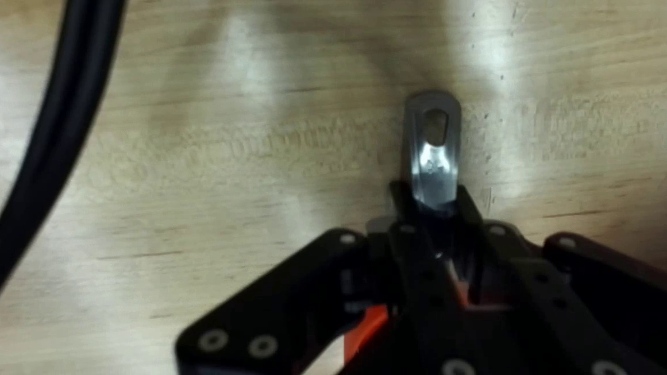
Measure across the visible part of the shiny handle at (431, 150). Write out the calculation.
True span ≈ 4.4 cm
Edge pixels: (430, 213), (433, 91)
Span in pixels = √((433 - 430)² + (213 - 91)²) = 122 px
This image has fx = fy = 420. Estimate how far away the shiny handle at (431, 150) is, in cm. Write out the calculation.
Depth = focal length × true span / span in pixels = 420 × 4.4 / 122 = 15.1 cm
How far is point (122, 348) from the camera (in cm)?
18.6
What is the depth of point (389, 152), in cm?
16.3
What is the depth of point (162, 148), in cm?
15.7
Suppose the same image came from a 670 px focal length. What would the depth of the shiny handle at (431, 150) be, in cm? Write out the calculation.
Depth = focal length × true span / span in pixels = 670 × 4.4 / 122 = 24.2 cm
